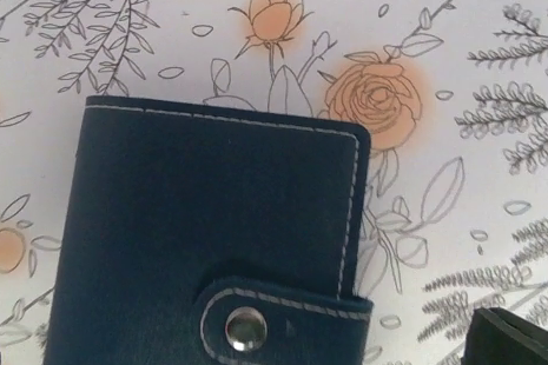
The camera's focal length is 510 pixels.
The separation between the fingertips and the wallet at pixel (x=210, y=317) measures 2.1 centimetres.
